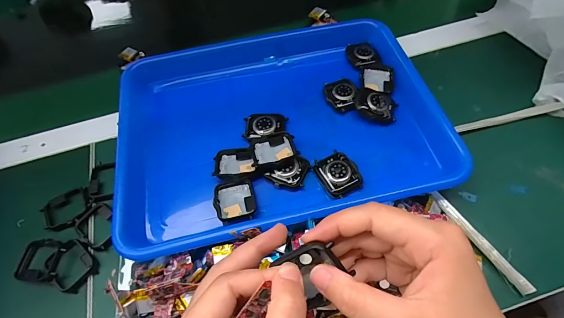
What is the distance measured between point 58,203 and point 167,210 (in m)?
0.121

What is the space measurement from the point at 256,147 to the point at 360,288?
7.42 inches

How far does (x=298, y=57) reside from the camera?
0.418m

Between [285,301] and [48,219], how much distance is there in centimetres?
29.2

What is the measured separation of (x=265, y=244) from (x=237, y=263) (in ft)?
0.070

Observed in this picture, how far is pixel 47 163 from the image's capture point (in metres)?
0.378

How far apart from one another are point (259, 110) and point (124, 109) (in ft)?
0.478

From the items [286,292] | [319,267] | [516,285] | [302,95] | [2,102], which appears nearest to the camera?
[286,292]

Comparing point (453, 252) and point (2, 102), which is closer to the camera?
point (453, 252)

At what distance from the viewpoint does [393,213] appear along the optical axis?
0.174m

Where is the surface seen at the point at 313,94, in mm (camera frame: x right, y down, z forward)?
(36, -75, 379)

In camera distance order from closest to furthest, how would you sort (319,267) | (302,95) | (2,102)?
(319,267)
(302,95)
(2,102)

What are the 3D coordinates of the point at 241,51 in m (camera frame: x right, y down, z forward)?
(-0.051, -0.135, 0.407)

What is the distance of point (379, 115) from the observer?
0.342m

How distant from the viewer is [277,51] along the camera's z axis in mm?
412

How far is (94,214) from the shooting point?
32.8cm

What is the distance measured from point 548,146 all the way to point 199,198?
0.360 m

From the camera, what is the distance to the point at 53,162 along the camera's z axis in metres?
0.379

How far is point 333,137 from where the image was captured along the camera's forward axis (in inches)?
13.69

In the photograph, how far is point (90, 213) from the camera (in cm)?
32.8

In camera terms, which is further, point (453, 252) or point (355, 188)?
point (355, 188)

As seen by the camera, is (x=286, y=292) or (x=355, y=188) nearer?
(x=286, y=292)

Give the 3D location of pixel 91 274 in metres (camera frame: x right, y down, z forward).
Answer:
(-0.176, 0.106, 0.299)
